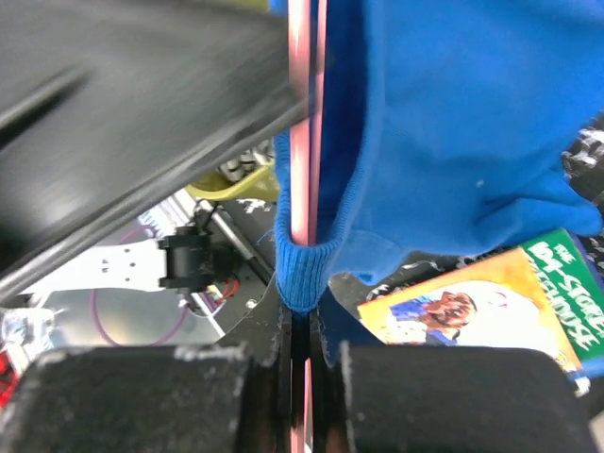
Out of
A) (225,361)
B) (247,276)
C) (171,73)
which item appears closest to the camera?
(225,361)

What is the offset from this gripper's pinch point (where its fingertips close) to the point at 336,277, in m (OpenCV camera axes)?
(0.046, 0.049, 0.384)

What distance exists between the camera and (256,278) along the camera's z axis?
0.577 metres

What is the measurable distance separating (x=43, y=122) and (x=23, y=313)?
0.837m

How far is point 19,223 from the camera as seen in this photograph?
0.069m

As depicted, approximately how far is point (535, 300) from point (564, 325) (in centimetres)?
3.7

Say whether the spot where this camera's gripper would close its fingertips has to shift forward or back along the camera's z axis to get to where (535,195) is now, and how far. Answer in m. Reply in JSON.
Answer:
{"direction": "forward", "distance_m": 0.243}

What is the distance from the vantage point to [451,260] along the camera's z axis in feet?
1.533

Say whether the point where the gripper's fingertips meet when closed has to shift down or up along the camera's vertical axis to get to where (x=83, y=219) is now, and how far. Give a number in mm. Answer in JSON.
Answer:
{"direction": "up", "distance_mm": 21}

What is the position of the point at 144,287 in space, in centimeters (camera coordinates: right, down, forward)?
(-19.5, 6.9, 44.6)

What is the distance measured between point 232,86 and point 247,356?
0.150ft

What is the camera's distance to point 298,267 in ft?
0.316

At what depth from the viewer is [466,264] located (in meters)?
0.429

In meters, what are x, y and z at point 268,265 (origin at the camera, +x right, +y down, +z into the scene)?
(-0.058, 0.055, 0.579)

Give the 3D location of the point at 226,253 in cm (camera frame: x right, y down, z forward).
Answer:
(-12.2, 3.5, 56.6)

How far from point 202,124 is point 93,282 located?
437mm

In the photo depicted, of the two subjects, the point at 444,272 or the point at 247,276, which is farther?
the point at 247,276

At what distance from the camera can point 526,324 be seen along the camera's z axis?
388mm

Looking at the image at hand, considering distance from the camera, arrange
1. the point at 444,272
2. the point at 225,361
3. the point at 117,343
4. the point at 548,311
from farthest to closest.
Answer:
the point at 117,343 → the point at 444,272 → the point at 548,311 → the point at 225,361

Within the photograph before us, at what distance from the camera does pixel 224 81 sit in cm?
6.4

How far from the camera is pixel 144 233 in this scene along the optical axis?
676 mm

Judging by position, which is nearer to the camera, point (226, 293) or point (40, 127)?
point (40, 127)

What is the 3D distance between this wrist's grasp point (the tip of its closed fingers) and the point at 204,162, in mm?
92

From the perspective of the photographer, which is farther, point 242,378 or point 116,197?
point 116,197

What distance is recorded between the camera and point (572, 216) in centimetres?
39.5

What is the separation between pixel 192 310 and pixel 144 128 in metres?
0.603

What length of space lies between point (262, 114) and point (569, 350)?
43.5cm
